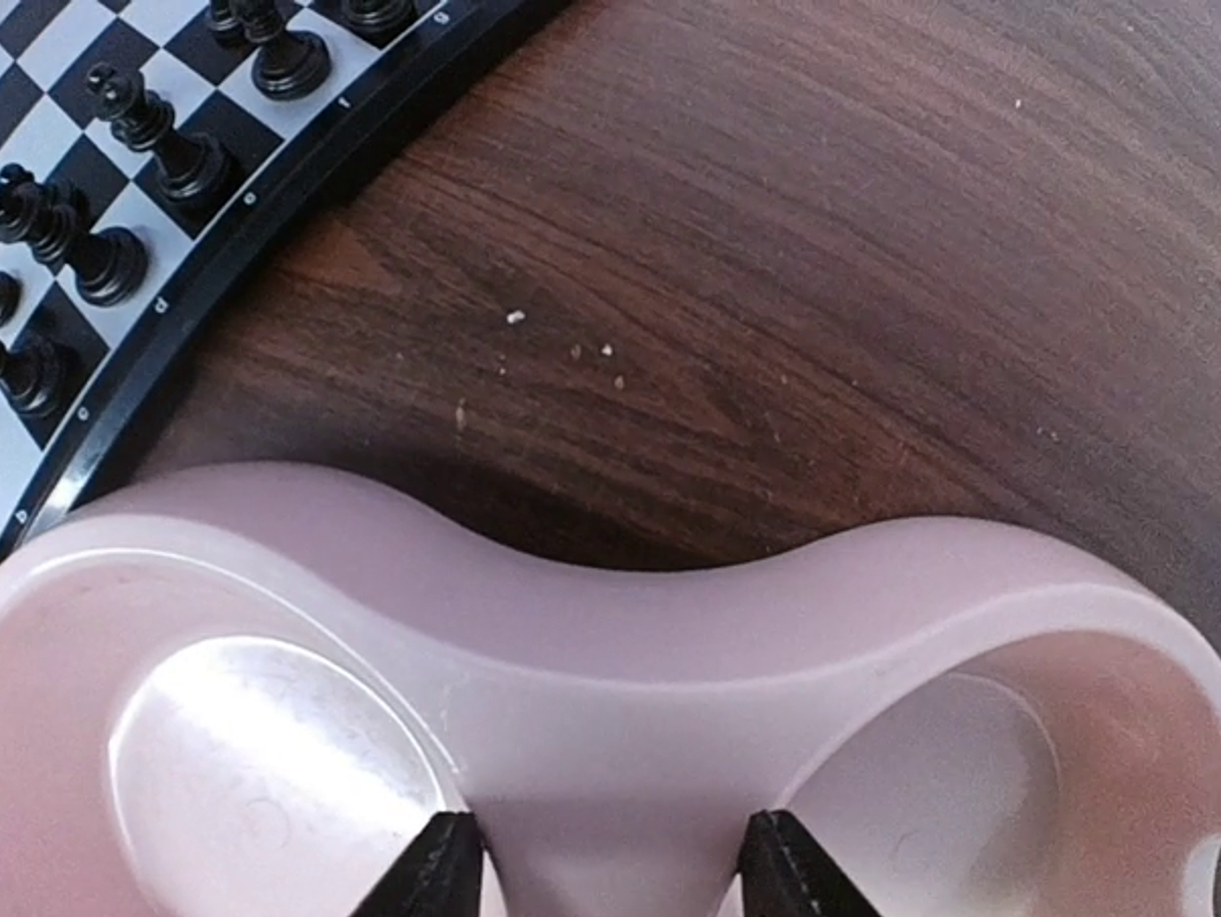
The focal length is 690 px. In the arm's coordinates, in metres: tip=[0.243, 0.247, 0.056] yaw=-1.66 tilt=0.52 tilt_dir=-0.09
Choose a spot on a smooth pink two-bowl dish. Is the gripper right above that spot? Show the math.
Smooth pink two-bowl dish: pixel (228, 684)
Spot straight below the gripper: (612, 850)
Gap right in the picture ≈ -0.077 m
Gap up in the picture ≈ 0.018 m
Picture right, in the arm's axes = (cos(yaw), sin(yaw)) = (cos(-1.66), sin(-1.66)) = (-0.089, -0.996)
Picture up, in the arm's axes = (-sin(yaw), cos(yaw)) = (0.996, -0.089)
Move = gap right * picture right + gap up * picture up = -0.077 * (-0.089, -0.996) + 0.018 * (0.996, -0.089) = (0.025, 0.075) m
Target = tip + move = (0.243, 0.247) + (0.025, 0.075) = (0.268, 0.322) m
Length of the move = sqrt(0.025^2 + 0.075^2) = 0.079 m
Lined up (within 0.02 m)? 0.079 >= 0.02, so no
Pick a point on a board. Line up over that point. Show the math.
Board: pixel (420, 65)
Spot straight below the gripper: (612, 850)
Gap right in the picture ≈ -0.042 m
Gap up in the picture ≈ 0.156 m
Picture right, in the arm's axes = (cos(yaw), sin(yaw)) = (cos(-1.66), sin(-1.66)) = (-0.089, -0.996)
Picture up, in the arm's axes = (-sin(yaw), cos(yaw)) = (0.996, -0.089)
Move = gap right * picture right + gap up * picture up = -0.042 * (-0.089, -0.996) + 0.156 * (0.996, -0.089) = (0.159, 0.028) m
Target = tip + move = (0.243, 0.247) + (0.159, 0.028) = (0.402, 0.275) m
Length of the move = sqrt(0.159^2 + 0.028^2) = 0.161 m
Lined up to begin with (within 0.02 m)? 0.161 >= 0.02, so no
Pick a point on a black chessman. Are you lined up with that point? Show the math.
Black chessman: pixel (195, 167)
Spot straight below the gripper: (612, 850)
Gap right in the picture ≈ -0.090 m
Gap up in the picture ≈ 0.129 m
Picture right, in the arm's axes = (cos(yaw), sin(yaw)) = (cos(-1.66), sin(-1.66)) = (-0.089, -0.996)
Picture up, in the arm's axes = (-sin(yaw), cos(yaw)) = (0.996, -0.089)
Move = gap right * picture right + gap up * picture up = -0.090 * (-0.089, -0.996) + 0.129 * (0.996, -0.089) = (0.136, 0.078) m
Target = tip + move = (0.243, 0.247) + (0.136, 0.078) = (0.379, 0.325) m
Length of the move = sqrt(0.136^2 + 0.078^2) = 0.157 m
Lined up (within 0.02 m)? 0.157 >= 0.02, so no
